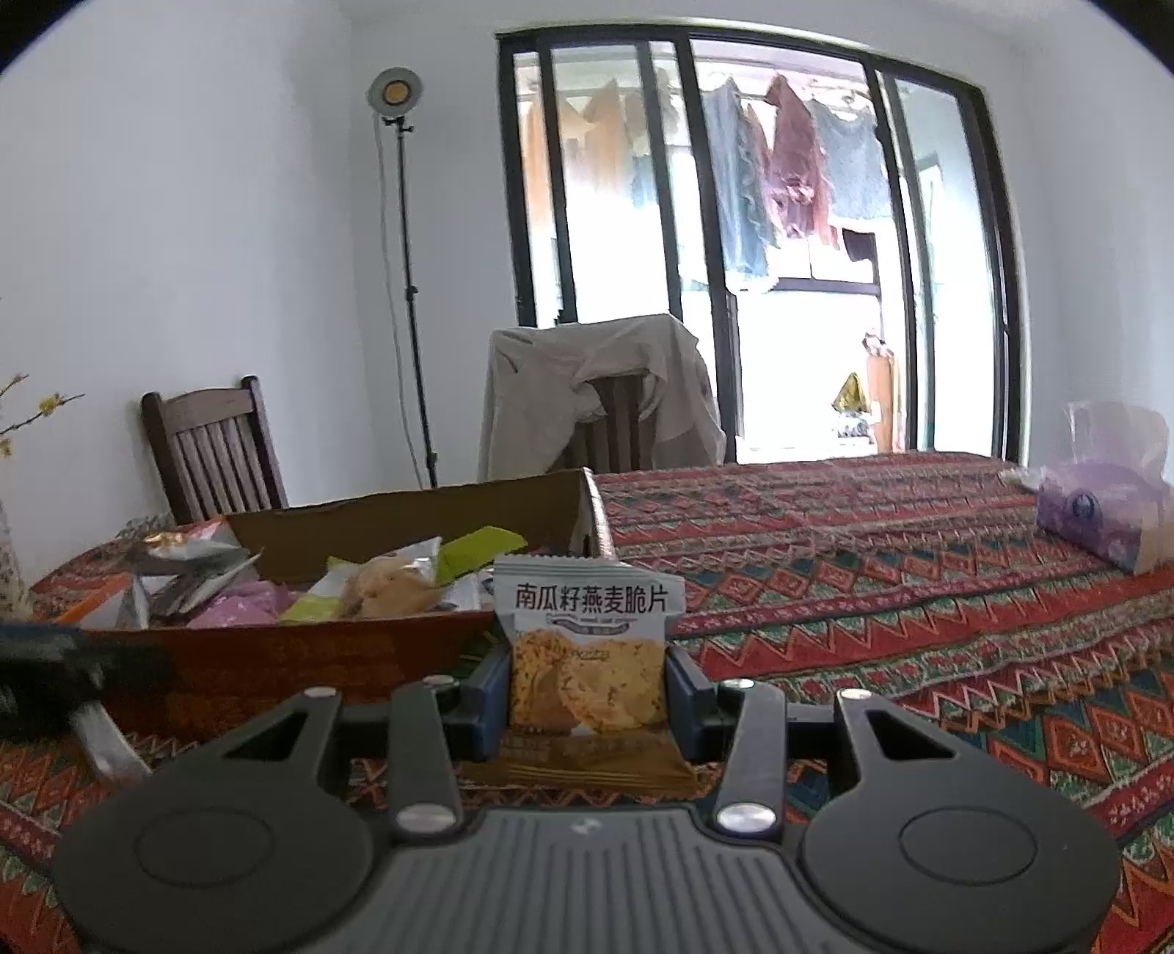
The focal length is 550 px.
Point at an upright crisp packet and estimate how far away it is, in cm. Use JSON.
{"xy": [589, 644], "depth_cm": 14.3}
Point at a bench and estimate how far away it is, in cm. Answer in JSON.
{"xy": [881, 588], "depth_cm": 31.9}
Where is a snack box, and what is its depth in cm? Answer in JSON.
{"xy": [293, 652], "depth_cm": 19.7}
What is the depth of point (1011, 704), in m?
0.189
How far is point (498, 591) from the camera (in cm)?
15.6
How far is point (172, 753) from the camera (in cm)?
20.4
